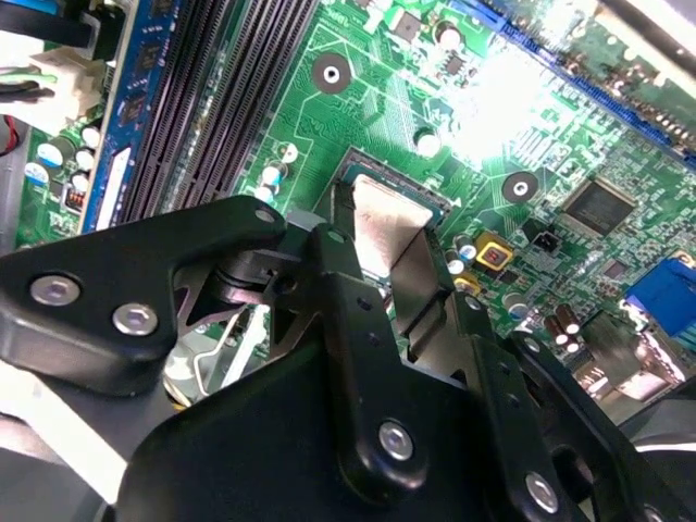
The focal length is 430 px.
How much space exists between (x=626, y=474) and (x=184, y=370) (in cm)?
16.5

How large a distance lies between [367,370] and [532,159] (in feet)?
0.351

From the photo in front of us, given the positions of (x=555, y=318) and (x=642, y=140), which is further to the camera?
(x=555, y=318)

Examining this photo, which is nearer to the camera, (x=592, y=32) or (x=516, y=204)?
(x=592, y=32)

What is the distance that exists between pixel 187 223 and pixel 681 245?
17.5 cm

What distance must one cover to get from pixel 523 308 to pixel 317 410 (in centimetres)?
12.6

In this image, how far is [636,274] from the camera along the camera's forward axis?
16.9 cm

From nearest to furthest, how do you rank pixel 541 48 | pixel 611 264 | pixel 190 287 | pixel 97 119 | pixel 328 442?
1. pixel 328 442
2. pixel 190 287
3. pixel 541 48
4. pixel 97 119
5. pixel 611 264

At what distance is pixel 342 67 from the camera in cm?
13.2

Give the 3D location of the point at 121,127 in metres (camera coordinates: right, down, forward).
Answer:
(-0.063, -0.036, 0.119)

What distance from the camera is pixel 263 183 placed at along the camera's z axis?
14.9cm

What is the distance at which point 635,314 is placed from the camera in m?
0.176

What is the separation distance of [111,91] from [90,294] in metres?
0.063

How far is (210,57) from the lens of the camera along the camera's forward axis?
0.128 metres

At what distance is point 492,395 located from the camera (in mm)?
85

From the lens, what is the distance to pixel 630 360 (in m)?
0.157

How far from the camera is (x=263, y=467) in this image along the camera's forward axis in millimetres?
58

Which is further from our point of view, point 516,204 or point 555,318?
point 555,318

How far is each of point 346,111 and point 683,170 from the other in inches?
4.59

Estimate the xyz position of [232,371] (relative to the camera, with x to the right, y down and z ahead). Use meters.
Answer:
(-0.046, 0.045, 0.172)

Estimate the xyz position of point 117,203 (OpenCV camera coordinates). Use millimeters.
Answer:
(-77, -18, 143)

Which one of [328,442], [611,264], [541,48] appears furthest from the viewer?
[611,264]

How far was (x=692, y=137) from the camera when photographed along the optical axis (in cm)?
9.7
